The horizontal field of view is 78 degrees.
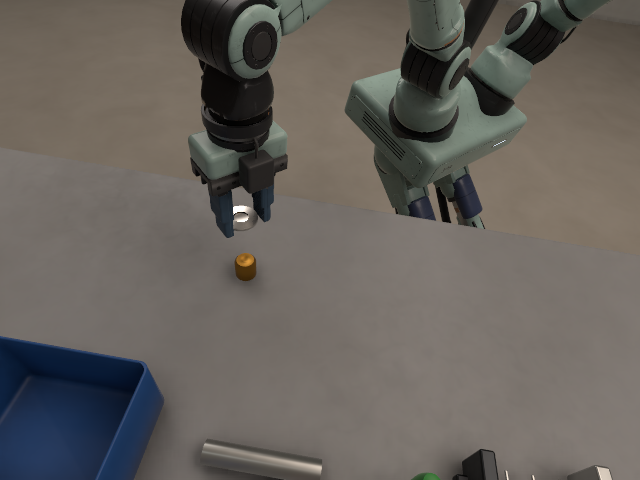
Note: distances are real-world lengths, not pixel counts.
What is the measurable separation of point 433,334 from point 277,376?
21.6 centimetres

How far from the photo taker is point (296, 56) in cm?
285.8

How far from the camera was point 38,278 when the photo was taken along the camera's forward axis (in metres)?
0.531

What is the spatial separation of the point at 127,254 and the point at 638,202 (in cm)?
251.0

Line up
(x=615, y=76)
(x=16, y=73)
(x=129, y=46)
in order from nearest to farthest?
1. (x=16, y=73)
2. (x=129, y=46)
3. (x=615, y=76)

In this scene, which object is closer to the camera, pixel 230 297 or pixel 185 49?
pixel 230 297

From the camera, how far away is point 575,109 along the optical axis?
2.744m

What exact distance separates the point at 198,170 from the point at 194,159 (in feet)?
0.040

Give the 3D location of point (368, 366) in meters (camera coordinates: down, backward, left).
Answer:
(0.158, -0.495, -0.061)

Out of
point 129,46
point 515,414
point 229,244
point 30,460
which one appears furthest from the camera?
point 129,46

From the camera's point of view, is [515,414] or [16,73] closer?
[515,414]

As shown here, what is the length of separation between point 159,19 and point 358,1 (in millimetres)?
1851

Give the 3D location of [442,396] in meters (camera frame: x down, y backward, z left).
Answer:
(0.189, -0.479, -0.148)

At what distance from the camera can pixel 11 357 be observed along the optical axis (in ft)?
1.344

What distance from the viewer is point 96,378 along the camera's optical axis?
426 millimetres

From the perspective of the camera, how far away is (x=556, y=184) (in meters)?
2.141

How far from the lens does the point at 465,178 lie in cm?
114.1

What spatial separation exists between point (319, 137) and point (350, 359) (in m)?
1.860

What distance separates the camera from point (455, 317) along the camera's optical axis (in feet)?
1.824

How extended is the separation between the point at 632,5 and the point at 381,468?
5440 millimetres

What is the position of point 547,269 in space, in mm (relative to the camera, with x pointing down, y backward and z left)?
(47, -634, -364)

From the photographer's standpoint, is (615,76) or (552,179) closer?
(552,179)

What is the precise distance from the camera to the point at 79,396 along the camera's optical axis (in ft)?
1.424
